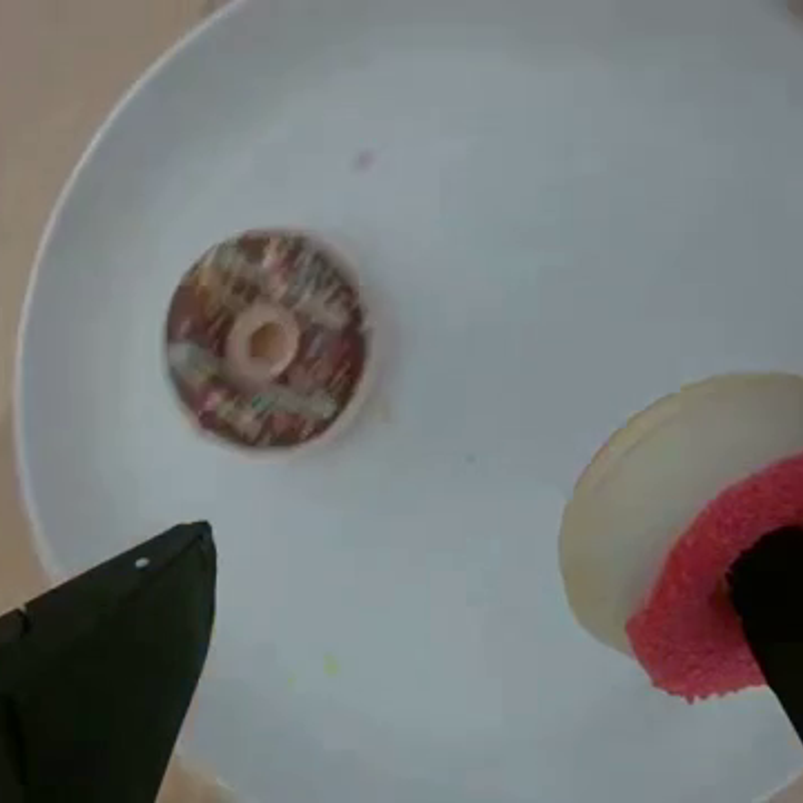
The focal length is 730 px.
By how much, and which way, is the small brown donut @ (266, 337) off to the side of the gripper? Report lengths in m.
Left 0.039m.
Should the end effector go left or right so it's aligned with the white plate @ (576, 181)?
Right.
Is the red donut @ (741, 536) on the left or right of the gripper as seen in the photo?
Right.
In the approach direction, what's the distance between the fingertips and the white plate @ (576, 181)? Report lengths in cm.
6.8cm.
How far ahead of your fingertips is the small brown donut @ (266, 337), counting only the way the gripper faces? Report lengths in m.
0.054m.
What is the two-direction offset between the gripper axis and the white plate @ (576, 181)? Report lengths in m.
Right 0.028m / up 0.048m.
